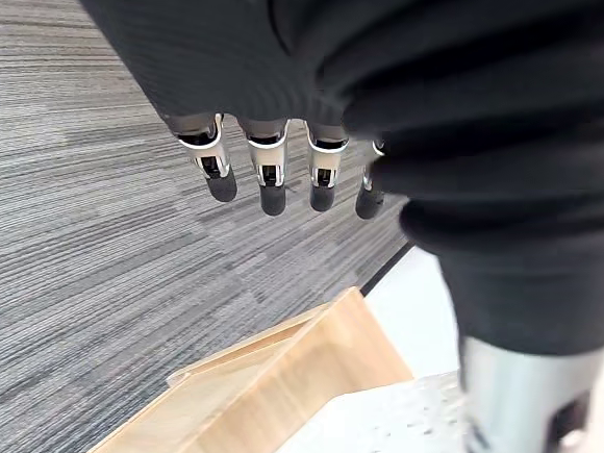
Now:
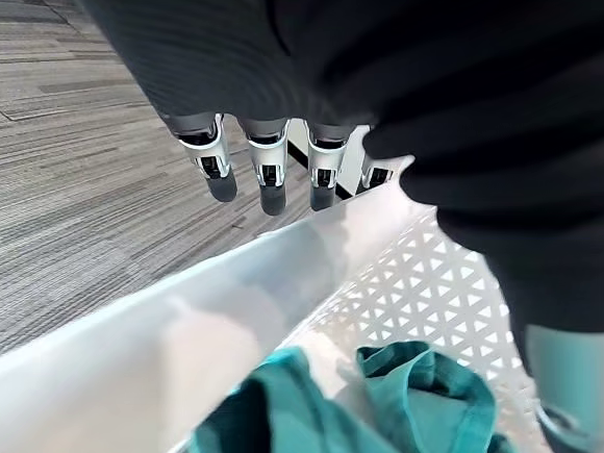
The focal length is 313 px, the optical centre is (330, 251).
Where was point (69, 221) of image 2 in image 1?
[133, 141]
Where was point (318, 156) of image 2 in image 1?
on the gripper
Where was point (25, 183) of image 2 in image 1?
[101, 93]
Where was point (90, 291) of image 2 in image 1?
[135, 214]
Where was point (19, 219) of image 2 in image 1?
[88, 126]
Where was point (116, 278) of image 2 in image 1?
[161, 209]
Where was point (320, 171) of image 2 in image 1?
on the gripper
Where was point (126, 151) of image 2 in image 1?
hidden
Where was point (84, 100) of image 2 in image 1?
hidden
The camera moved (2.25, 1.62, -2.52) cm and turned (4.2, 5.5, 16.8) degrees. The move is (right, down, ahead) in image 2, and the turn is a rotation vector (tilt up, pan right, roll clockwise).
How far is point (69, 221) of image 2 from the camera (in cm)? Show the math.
Same point in image 1: (133, 141)
Lens distortion: small
With the camera's turn undone = (133, 141) rotated by (-4.2, -5.5, -16.8) degrees = (70, 228)
Shift in y = 228 - 221 = 7 px, too small to triangulate
Estimated depth ≈ 62.7 cm
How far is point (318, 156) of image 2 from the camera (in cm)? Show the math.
Same point in image 1: it moves with the camera, so can't triangulate
Estimated depth ≈ 12.6 cm
